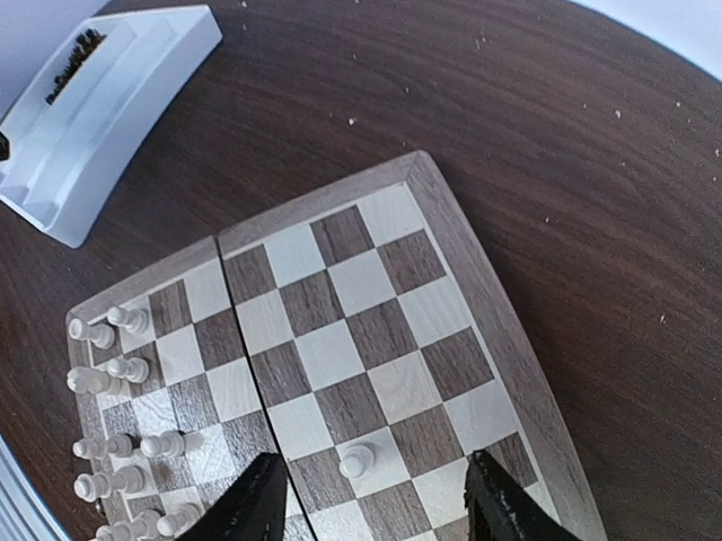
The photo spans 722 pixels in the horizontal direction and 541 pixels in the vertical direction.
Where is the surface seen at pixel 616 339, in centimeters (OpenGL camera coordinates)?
(15.8, -4.6, -20.4)

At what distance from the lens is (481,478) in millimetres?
77

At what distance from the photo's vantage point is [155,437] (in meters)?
0.169

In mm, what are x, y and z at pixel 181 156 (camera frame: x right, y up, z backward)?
(-157, 94, -289)

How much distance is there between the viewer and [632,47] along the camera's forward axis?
0.286 metres

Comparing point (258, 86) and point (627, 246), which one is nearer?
point (627, 246)

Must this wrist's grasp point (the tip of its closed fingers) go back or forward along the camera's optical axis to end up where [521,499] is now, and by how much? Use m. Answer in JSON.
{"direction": "back", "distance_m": 0.028}

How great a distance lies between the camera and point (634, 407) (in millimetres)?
189

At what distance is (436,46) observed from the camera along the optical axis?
30.0 centimetres

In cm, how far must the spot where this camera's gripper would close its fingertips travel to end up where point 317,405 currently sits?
10.2

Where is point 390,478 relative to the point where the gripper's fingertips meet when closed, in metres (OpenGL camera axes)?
(0.011, -0.052, -0.081)

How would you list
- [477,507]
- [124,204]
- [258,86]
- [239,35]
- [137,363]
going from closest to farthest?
[477,507] < [137,363] < [124,204] < [258,86] < [239,35]

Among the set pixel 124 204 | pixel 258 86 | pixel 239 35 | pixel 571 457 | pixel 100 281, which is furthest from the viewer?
pixel 239 35

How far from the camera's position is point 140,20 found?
339 mm

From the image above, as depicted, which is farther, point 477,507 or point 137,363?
point 137,363

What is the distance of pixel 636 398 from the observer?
0.190m

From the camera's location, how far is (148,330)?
0.213 metres

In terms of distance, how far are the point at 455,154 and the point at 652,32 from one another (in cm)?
33.1

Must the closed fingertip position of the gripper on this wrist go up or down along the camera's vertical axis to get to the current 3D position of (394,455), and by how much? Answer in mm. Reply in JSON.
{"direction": "down", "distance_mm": 40}

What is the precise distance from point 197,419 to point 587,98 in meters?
0.373

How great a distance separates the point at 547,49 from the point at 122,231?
41.0 centimetres

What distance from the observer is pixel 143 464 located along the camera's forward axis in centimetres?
18.6

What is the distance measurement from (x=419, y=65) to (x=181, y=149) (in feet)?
0.707

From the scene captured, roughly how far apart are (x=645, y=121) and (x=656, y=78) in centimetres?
7.5

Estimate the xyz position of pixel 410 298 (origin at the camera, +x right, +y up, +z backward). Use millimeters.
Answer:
(23, -16, -203)

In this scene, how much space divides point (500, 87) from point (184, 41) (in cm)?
29.3

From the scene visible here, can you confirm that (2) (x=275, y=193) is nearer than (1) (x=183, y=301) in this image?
No
